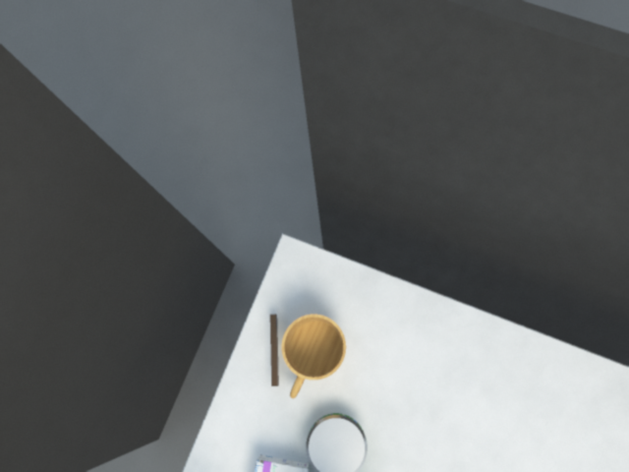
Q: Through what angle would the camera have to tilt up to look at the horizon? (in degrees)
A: About 77°.
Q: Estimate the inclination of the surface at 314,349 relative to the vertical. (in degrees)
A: About 90°.
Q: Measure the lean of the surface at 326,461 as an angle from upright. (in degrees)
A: About 90°.
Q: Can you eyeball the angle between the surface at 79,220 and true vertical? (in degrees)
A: About 0°.
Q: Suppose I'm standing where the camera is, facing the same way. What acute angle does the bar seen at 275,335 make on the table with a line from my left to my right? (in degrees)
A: About 88°.
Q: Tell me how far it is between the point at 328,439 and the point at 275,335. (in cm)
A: About 16.2cm.
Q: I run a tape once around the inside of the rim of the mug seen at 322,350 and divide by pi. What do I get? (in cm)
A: About 8.1cm.
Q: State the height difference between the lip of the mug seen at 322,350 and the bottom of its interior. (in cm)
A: About 7.2cm.
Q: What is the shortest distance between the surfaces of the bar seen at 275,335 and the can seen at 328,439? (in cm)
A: About 7.4cm.
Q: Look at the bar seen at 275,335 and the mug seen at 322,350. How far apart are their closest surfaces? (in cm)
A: About 1.3cm.
